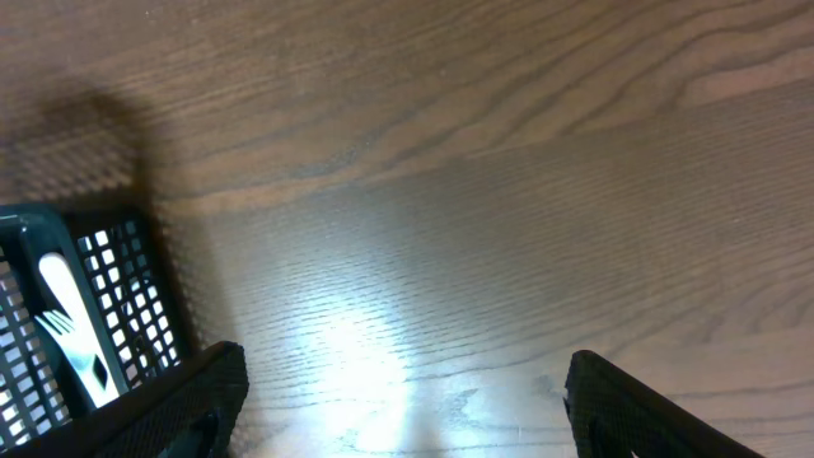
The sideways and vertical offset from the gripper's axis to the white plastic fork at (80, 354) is 10.1 inches left and 6.1 inches down.
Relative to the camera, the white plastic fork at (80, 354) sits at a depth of 12.8 inches.
